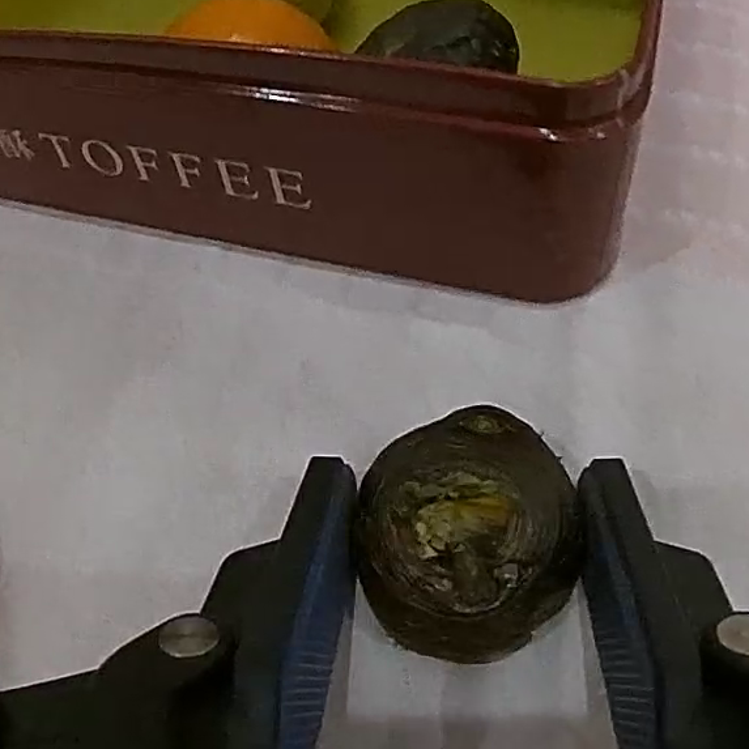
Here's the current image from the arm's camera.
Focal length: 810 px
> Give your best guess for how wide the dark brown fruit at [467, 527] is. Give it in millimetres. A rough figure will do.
31
